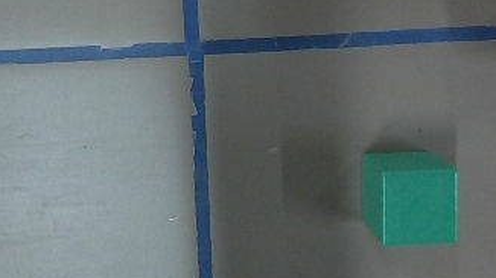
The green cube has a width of 61 mm.
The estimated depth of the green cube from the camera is 450 mm.
